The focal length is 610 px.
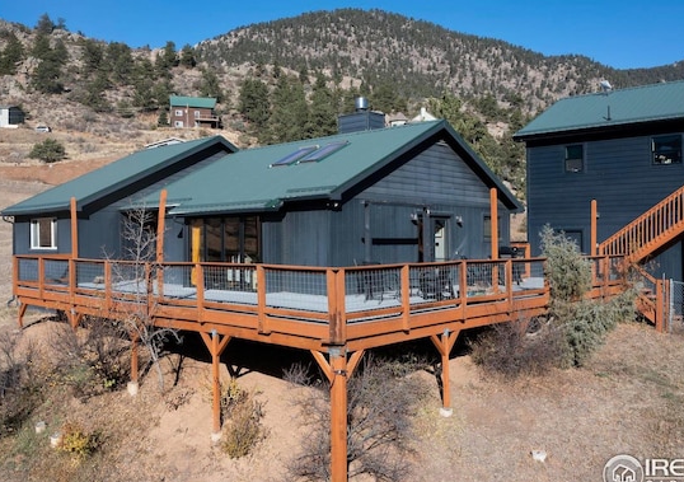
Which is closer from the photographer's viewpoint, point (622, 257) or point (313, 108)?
point (622, 257)

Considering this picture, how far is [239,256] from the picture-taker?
15.5 meters

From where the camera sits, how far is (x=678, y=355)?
47.6 ft

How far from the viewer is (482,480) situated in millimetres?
9955

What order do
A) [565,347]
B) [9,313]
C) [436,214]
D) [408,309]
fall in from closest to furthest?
[408,309] < [565,347] < [436,214] < [9,313]

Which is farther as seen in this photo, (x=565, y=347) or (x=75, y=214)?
(x=75, y=214)

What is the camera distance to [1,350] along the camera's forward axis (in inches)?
635

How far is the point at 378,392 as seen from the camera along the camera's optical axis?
11.4m

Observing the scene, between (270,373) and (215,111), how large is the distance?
6950 centimetres

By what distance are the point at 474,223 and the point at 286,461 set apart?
9879 mm

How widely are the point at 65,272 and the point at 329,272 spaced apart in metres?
10.9

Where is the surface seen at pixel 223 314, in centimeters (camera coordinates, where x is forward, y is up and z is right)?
(1157, -139, -223)

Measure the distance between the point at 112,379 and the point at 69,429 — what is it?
1811 millimetres

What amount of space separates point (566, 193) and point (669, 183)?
3.38 metres

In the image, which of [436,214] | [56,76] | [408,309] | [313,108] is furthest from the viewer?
[56,76]

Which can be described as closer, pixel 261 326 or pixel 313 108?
pixel 261 326

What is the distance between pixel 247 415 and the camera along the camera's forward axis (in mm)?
11786

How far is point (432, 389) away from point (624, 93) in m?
15.4

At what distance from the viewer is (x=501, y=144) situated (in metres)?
50.4

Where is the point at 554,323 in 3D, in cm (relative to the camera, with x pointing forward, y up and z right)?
(1420, -192, 496)

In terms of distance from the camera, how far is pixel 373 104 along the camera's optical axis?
66577 millimetres

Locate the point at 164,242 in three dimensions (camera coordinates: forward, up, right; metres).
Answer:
(18.07, -0.04, -5.19)

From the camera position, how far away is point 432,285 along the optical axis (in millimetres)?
12479
